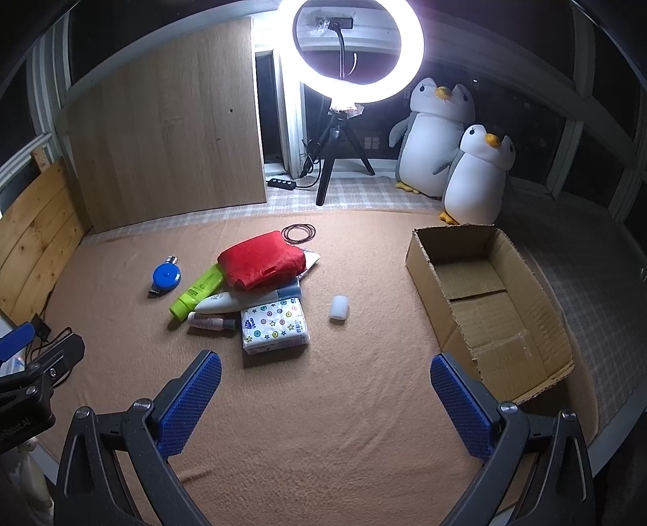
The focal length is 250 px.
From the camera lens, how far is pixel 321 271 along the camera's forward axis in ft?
1.201

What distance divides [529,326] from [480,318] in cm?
8.9

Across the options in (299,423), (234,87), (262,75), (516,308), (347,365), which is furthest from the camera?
(262,75)

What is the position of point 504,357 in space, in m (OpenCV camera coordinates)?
(0.234, 0.100, 0.254)

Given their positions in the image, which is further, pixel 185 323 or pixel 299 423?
pixel 185 323

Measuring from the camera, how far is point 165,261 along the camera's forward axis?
380 millimetres

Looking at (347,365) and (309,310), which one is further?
(309,310)

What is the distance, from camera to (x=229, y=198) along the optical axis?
48.4cm

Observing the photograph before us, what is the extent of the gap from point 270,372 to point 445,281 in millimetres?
270

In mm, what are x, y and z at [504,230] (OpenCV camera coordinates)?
(385, -107, 428)

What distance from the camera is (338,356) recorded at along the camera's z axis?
0.281 meters

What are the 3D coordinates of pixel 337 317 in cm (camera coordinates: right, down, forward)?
(1.6, 4.5, 30.7)

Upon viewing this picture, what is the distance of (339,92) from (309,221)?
0.827 ft

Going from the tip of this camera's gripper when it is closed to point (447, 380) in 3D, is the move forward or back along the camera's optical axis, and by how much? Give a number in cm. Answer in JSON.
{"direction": "back", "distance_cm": 4.2}

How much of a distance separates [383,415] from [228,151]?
506 mm

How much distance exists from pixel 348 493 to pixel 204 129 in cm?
60.4

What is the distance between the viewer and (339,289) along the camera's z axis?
1.128 ft

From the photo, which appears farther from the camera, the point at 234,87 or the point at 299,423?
the point at 234,87

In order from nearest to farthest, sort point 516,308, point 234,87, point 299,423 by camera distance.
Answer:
point 299,423, point 516,308, point 234,87

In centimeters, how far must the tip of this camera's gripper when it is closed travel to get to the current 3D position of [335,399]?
14.9

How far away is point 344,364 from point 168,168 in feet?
1.692

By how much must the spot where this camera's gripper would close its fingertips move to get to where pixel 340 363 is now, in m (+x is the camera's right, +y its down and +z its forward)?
(0.017, 0.057, 0.146)

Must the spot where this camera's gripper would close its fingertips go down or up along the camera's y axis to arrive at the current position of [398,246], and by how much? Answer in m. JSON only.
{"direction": "up", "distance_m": 0.093}

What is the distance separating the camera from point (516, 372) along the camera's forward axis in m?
0.238

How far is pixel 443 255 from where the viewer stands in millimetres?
360

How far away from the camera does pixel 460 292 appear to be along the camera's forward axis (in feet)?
1.064

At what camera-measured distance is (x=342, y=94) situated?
353 millimetres
